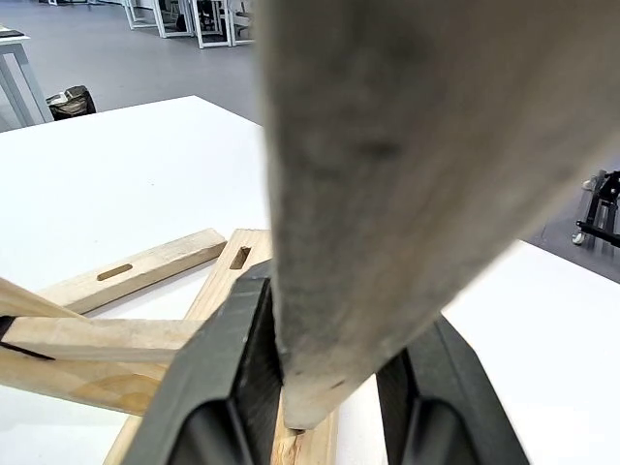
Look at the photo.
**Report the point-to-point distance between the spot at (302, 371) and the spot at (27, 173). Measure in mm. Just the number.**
570

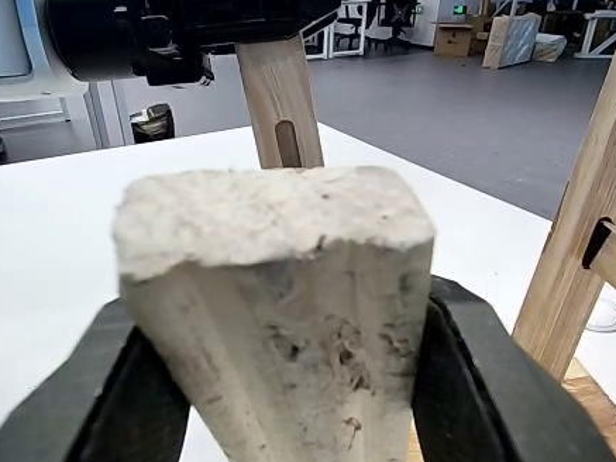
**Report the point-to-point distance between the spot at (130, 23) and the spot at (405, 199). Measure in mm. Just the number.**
195

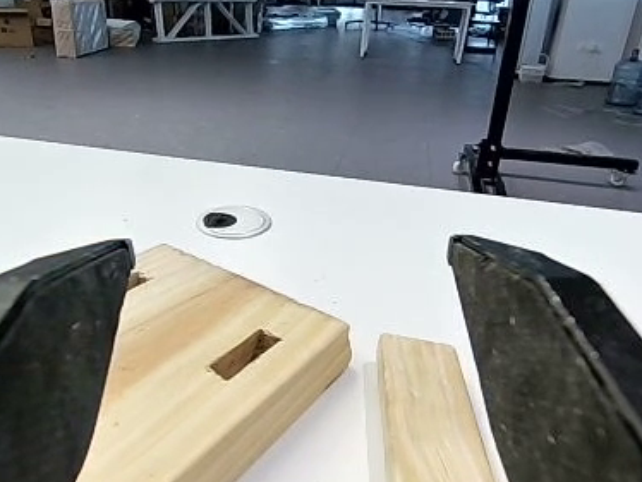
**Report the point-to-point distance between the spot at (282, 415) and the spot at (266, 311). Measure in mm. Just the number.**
54

